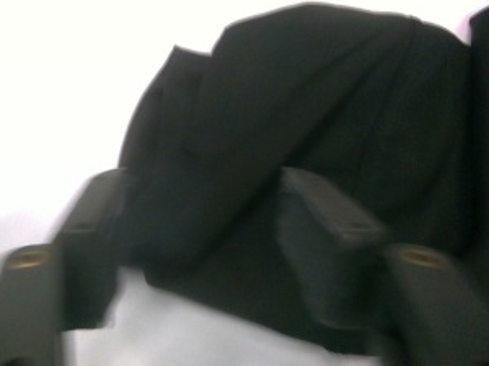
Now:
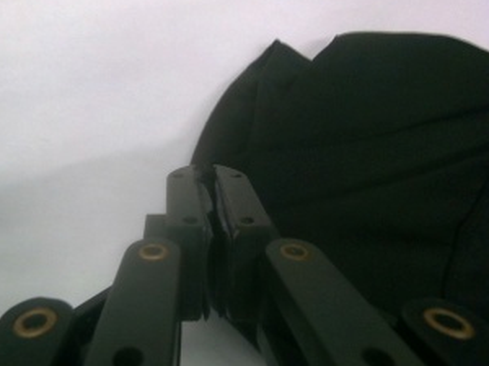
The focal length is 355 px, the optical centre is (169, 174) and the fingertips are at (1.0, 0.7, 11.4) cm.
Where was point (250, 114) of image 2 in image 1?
[158, 113]
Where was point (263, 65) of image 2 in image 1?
[166, 70]
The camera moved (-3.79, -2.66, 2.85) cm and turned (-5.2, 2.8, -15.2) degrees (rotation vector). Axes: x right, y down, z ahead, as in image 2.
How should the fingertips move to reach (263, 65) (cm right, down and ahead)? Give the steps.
In image 1: (166, 70)
Lens distortion: small
With the camera's turn undone = (166, 70) rotated by (5.2, -2.8, 15.2) degrees = (181, 35)
Shift in x = 181 - 263 = -82 px
Pixels from centre = 181 - 169 = 12 px
Depth = (focal length × move right - pixels from centre × move ahead) / shift = (355 × (-3.79) - 12 × 2.85) / (-82) = (-1345.45 - 34.2) / (-82) = -1379.65 / (-82) = 16.8 cm
Right of the camera = (x - centre x) × depth / focal length = (263 - 169) × 16.8 / 355 = 4.4 cm
Down from the camera = (y - centre y) × depth / focal length = (65 - 174) × 16.8 / 355 = -5.2 cm
Offset = (right, down, depth) - fingertips = (4.4, -5.2, 16.8) - (1.0, 0.7, 11.4) = (3.4, -5.9, 5.4) cm
Between the fingers? no
